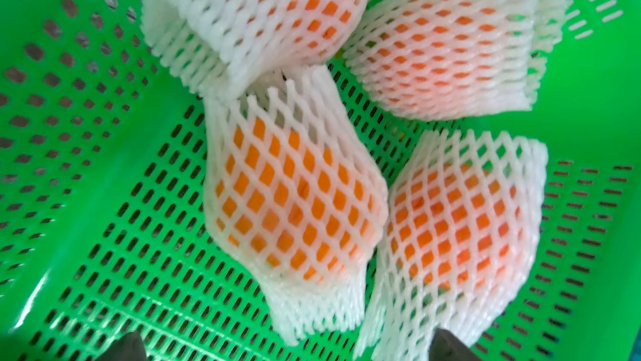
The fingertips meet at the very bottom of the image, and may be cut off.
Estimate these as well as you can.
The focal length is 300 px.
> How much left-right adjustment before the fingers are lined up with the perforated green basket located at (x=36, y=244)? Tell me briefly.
Something like 111 mm left.
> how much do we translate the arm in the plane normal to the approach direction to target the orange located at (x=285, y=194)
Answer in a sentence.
Move 0 mm right and 32 mm up to align with the orange located at (x=285, y=194).
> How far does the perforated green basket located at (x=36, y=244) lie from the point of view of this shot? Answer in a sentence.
I'd estimate 133 mm.
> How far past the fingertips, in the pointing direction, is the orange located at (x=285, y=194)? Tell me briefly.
Approx. 36 mm.
